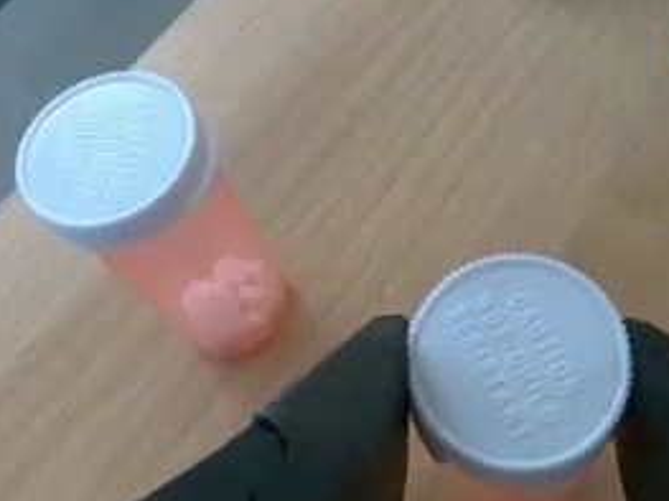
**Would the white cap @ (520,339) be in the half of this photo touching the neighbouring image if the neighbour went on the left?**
no

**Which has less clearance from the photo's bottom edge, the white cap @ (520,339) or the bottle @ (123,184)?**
the white cap

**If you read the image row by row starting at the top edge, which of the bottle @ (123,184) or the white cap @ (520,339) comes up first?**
the bottle

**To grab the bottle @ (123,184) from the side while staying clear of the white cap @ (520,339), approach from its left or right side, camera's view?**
left

